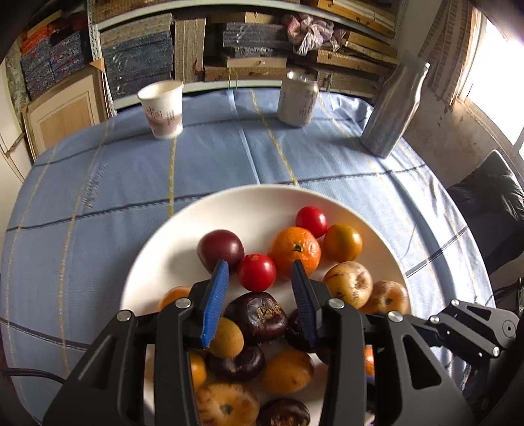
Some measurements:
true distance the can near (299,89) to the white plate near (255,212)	221 millimetres
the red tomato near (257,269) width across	29 millimetres
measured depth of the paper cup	221 millimetres
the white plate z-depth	197 millimetres
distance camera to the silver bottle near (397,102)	234 millimetres
